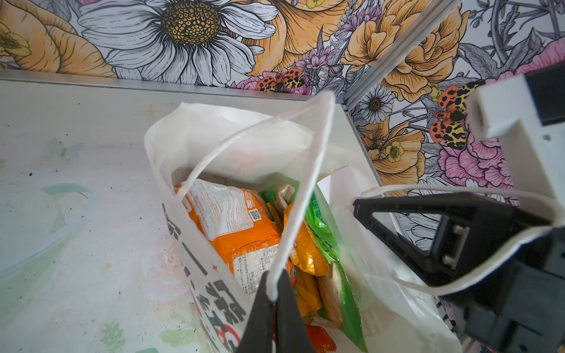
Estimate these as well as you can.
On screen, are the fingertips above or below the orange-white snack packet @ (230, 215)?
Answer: below
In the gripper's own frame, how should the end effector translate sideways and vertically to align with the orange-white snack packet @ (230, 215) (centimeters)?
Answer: 3.8 centimeters left, then 2.6 centimeters down
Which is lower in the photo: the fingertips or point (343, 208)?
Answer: the fingertips
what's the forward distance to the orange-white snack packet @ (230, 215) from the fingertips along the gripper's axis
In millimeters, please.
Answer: roughly 81 millimeters
